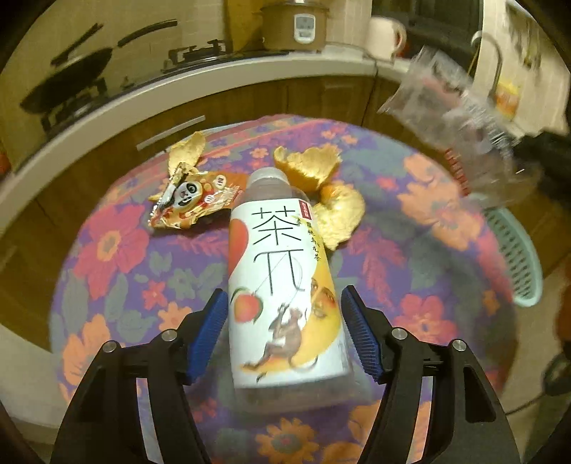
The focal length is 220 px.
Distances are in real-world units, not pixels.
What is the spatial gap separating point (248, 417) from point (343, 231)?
17.3 cm

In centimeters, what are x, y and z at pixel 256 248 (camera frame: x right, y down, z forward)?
(-1.5, 0.6, 11.4)

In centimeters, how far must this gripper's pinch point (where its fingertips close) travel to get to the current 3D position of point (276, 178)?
8.2

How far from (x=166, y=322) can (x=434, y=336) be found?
22.4 centimetres

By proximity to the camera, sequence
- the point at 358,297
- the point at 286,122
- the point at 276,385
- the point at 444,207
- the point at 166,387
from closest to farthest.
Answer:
the point at 166,387
the point at 276,385
the point at 358,297
the point at 444,207
the point at 286,122

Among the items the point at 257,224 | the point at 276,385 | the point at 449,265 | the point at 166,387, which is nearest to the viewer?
the point at 166,387

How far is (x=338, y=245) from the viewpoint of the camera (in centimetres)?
19.5

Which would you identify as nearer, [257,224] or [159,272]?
[257,224]

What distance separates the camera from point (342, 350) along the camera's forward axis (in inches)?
3.52

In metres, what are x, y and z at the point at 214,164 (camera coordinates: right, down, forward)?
(-0.098, -0.100, 0.281)

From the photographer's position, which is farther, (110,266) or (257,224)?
(110,266)

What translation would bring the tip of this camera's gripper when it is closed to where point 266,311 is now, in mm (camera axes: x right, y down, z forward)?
(-8, -1, -36)

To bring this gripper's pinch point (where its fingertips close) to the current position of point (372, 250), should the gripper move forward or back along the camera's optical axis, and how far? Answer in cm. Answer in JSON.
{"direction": "forward", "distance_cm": 6.3}

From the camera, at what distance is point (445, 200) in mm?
236

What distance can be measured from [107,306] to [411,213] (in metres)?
0.341

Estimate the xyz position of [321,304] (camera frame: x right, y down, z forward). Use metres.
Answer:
(0.017, 0.032, 0.098)

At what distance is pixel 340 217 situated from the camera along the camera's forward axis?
8.03 inches

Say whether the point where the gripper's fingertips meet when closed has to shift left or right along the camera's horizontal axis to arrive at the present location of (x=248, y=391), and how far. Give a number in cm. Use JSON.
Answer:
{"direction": "left", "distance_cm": 2.5}

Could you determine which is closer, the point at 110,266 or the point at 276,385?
the point at 276,385

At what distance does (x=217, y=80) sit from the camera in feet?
1.056

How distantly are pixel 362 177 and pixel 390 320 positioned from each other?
0.176 meters

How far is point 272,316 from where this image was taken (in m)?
0.093

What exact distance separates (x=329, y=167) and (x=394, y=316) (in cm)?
16.0

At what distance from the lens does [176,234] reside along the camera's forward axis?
208 millimetres

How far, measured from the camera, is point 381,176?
26.2 cm

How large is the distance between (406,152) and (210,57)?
1.932 feet

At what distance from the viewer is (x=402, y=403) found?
41mm
